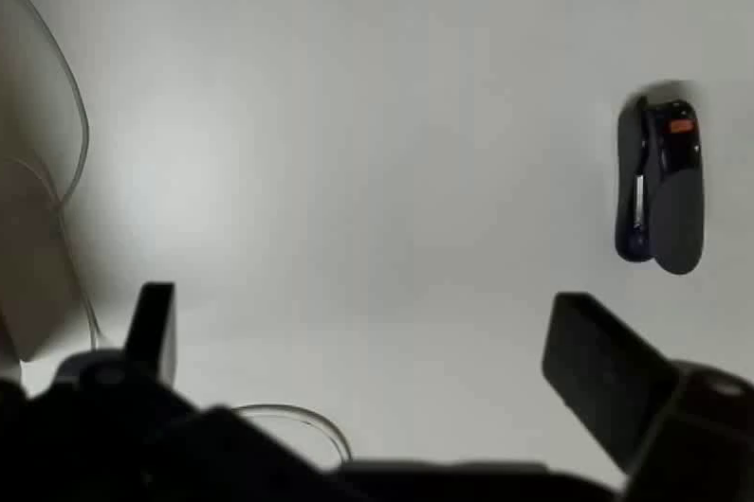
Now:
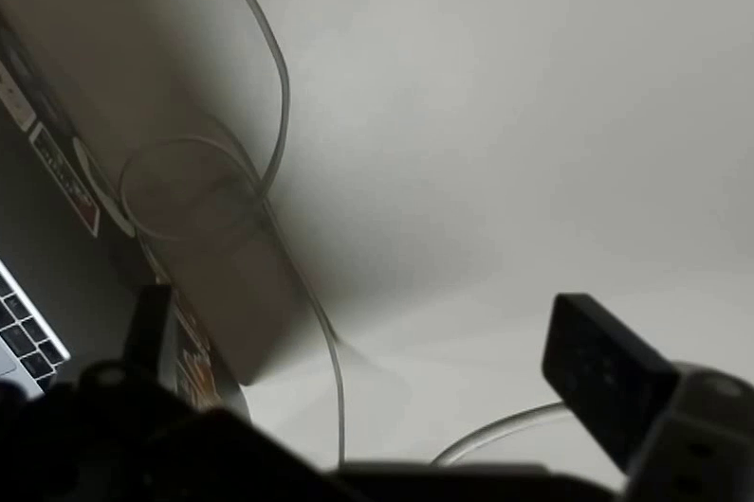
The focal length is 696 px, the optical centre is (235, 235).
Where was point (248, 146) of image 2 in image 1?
[54, 174]
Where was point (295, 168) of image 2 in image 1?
[86, 195]
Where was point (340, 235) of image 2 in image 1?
[111, 251]
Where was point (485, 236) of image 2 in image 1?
[210, 268]
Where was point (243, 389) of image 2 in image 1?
[22, 364]
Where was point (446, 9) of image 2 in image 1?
[196, 110]
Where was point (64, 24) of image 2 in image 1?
out of view
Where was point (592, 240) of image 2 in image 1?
[280, 283]
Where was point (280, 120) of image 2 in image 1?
[79, 161]
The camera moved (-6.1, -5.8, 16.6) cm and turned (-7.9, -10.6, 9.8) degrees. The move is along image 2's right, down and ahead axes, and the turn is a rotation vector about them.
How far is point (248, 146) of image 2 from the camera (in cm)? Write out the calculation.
Same point in image 1: (54, 174)
Lens distortion: small
Corrected for the turn = (54, 174) rotated by (7.9, 10.6, -9.8) degrees = (168, 100)
Shift in x = 168 - 248 = -80 px
Pixels from centre = 168 - 235 = -67 px
Depth = (focal length * move right - pixels from centre * move ahead) / shift = (696 * (-6.1) - (-67) * 16.6) / (-80) = (-4245.6 - (-1112.2)) / (-80) = -3133.4 / (-80) = 39.2 cm
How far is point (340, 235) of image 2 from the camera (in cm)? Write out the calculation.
Same point in image 1: (111, 251)
Lens distortion: small
Corrected for the turn = (111, 251) rotated by (7.9, 10.6, -9.8) degrees = (237, 165)
Shift in x = 237 - 340 = -103 px
Pixels from centre = 237 - 235 = 2 px
Depth = (focal length * move right - pixels from centre * move ahead) / shift = (696 * (-6.1) - 2 * 16.6) / (-103) = (-4245.6 - 33.2) / (-103) = -4278.8 / (-103) = 41.5 cm
